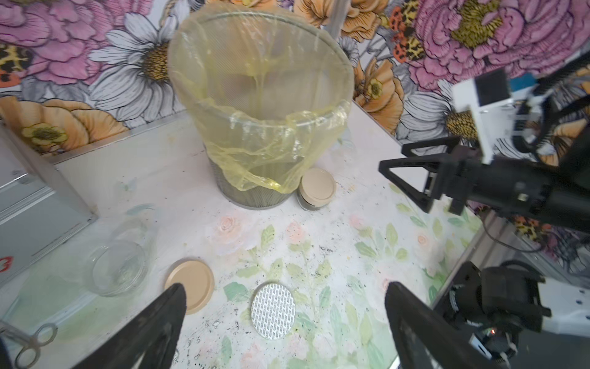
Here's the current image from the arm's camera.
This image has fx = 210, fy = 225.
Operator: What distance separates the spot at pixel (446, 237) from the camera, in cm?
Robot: Around 52.1cm.
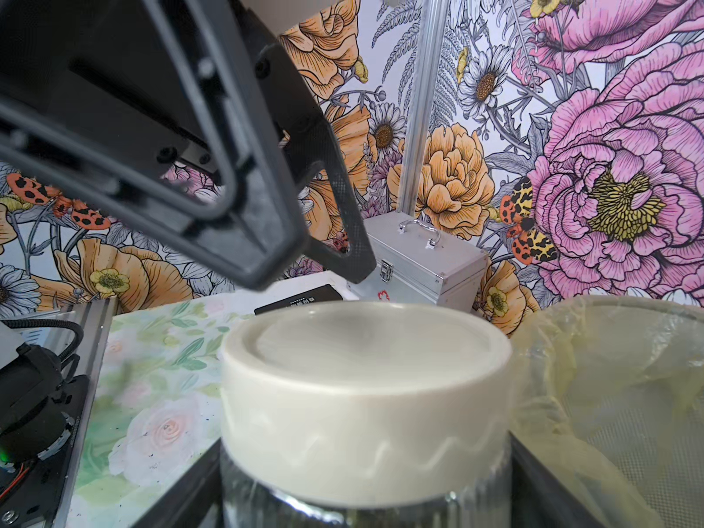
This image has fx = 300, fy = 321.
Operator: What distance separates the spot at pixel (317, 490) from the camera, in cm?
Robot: Around 6.0cm.
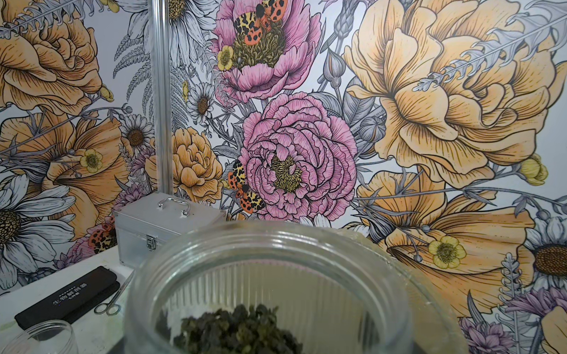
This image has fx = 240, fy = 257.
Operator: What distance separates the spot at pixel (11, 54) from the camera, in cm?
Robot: Around 45.9cm.
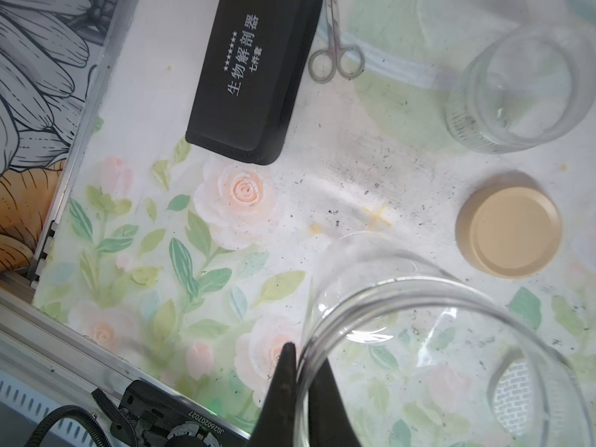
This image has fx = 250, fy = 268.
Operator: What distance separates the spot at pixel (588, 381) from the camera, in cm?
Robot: Around 24.4cm.
